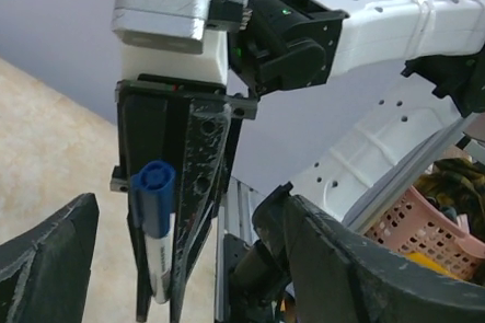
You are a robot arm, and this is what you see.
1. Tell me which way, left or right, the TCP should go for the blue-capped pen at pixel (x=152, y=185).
left
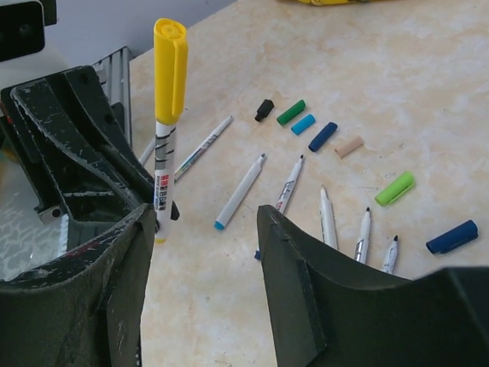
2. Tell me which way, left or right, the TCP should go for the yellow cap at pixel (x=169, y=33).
left
